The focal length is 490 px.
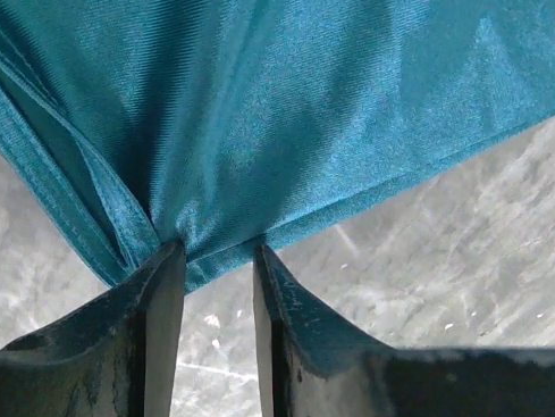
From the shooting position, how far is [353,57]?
0.126 metres

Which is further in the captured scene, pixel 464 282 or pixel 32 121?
pixel 464 282

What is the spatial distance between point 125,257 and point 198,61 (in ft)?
0.205

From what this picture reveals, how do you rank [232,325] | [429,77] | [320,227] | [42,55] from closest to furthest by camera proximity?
[42,55] → [429,77] → [320,227] → [232,325]

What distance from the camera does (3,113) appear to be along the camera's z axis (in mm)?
111

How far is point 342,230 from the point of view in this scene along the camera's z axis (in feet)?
0.537

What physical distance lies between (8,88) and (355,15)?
0.085 m

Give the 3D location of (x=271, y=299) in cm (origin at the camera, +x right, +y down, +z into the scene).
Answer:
(-0.1, 1.8, 9.9)

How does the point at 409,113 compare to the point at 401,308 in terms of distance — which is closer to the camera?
the point at 409,113

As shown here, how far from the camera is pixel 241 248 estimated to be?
0.155m

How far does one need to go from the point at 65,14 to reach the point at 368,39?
0.073m

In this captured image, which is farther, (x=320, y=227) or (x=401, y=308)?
(x=401, y=308)

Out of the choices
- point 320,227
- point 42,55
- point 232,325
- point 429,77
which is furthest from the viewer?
point 232,325

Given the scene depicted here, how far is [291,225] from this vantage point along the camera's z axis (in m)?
0.154

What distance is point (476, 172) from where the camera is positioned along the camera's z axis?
0.163 meters

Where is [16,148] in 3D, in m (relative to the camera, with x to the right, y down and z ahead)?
(-0.065, -0.015, 0.116)

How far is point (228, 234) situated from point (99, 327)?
0.071m

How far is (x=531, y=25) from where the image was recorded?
5.29 inches

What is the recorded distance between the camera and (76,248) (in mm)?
137

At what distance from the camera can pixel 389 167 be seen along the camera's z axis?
0.493 ft

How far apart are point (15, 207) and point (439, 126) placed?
0.401 ft

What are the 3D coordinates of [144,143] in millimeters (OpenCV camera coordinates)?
(-35, -17, 126)

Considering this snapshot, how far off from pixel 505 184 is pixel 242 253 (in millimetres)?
91
